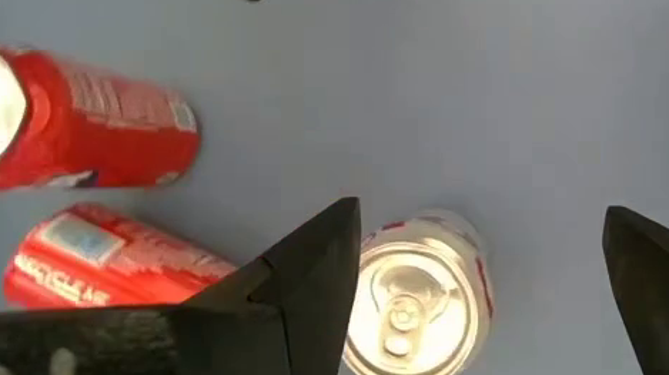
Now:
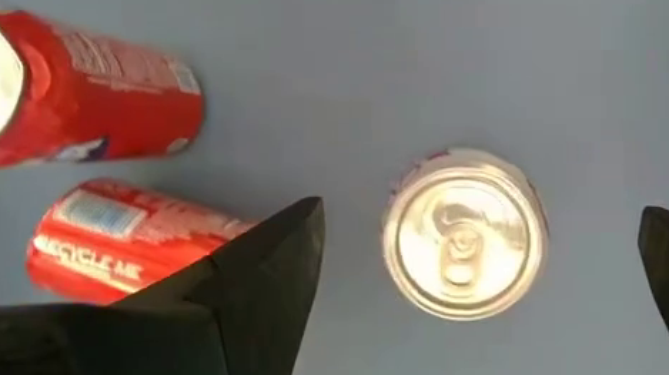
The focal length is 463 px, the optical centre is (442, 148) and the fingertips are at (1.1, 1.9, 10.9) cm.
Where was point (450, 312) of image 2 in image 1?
out of view
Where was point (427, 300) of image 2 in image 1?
[364, 367]
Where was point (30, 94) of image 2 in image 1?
[29, 128]
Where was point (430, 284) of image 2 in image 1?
[368, 351]
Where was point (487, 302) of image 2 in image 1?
out of view
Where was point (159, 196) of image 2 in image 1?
[140, 225]
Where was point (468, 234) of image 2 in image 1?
[409, 308]
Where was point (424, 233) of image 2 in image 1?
[370, 299]
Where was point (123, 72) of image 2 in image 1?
[122, 110]
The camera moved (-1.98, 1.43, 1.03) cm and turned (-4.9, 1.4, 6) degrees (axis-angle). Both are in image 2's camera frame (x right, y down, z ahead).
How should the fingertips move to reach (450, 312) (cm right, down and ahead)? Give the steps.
Match in image 1: out of view, so can't triangulate
Depth by eye ≈ 16.2 cm
Right of the camera = (x - centre x) * depth / focal length = (450 - 442) * 16.2 / 463 = 0.3 cm
Down from the camera = (y - centre y) * depth / focal length = (312 - 148) * 16.2 / 463 = 5.7 cm
Offset = (right, down, depth) - fingertips = (0.3, 5.7, 16.2) - (1.1, 1.9, 10.9) = (-0.8, 3.8, 5.3) cm
Would the fingertips close on that exact spot? no
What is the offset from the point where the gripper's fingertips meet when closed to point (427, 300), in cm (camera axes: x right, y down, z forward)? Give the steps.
Match in image 1: (364, 367)
Lens distortion: small
Without the rotation = (364, 367) rotated by (4.9, -1.4, -6) degrees = (376, 328)
Parallax in x = 376 - 427 = -51 px
Pixels from centre = 376 - 442 = -66 px
Depth = (focal length * move right - pixels from centre * move ahead) / parallax = (463 * (-1.98) - (-66) * 1.03) / (-51) = (-916.74 - (-67.98)) / (-51) = -848.76 / (-51) = 16.6 cm
Right of the camera = (x - centre x) * depth / focal length = (427 - 442) * 16.6 / 463 = -0.5 cm
Down from the camera = (y - centre y) * depth / focal length = (300 - 148) * 16.6 / 463 = 5.4 cm
Offset = (right, down, depth) - fingertips = (-0.5, 5.4, 16.6) - (1.1, 1.9, 10.9) = (-1.6, 3.5, 5.7) cm
Would the fingertips close on that exact spot? no
